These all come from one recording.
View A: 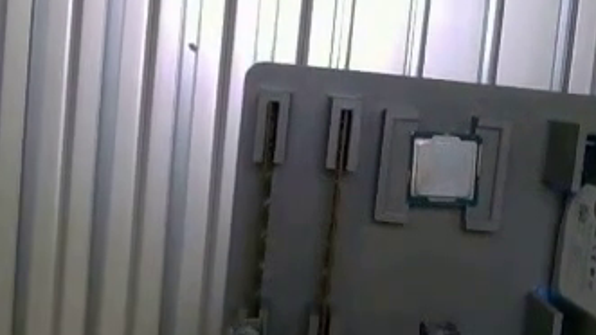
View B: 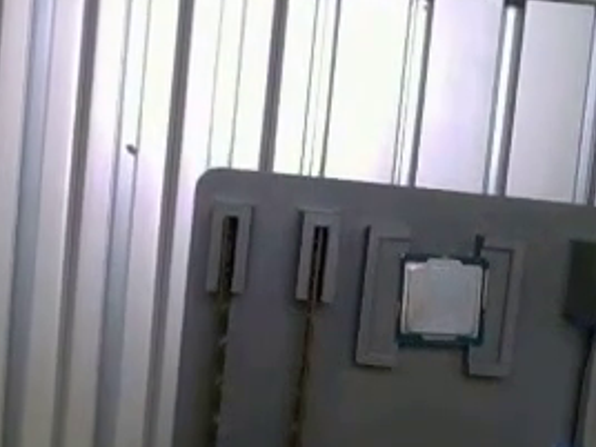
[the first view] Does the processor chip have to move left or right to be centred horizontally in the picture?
left
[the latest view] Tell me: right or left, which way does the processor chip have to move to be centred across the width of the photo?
left
